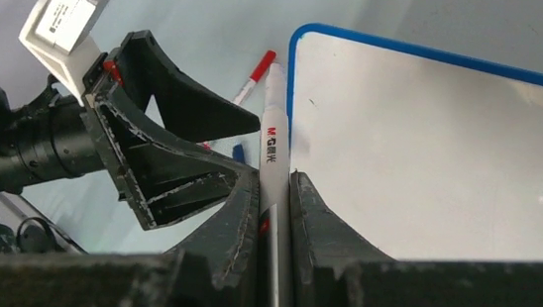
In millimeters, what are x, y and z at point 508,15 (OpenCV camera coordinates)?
(241, -140, 418)

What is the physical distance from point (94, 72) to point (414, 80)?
19.9cm

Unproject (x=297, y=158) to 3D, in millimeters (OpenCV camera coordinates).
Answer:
(21, 4, 341)

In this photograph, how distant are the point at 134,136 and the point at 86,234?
0.326 m

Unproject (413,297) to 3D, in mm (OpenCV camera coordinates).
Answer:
(11, 11, 33)

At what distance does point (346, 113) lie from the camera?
0.980 ft

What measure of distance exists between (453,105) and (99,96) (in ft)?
0.681

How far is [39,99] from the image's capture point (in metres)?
0.280

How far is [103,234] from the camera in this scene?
513mm

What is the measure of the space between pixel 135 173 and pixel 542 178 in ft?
0.796

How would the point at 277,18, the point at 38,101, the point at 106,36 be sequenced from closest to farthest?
the point at 38,101, the point at 277,18, the point at 106,36

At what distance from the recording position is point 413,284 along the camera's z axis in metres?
0.034

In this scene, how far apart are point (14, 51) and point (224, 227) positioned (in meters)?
0.701

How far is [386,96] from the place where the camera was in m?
0.277

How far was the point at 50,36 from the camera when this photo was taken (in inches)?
9.41

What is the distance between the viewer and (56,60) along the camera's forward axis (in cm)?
24.4

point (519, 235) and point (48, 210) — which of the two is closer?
point (519, 235)

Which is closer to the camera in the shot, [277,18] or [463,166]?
[463,166]

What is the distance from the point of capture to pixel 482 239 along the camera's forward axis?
0.940 feet

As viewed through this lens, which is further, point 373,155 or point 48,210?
point 48,210

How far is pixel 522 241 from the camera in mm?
272

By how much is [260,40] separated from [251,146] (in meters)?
0.141

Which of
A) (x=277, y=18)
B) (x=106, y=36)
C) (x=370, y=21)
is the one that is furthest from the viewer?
(x=106, y=36)
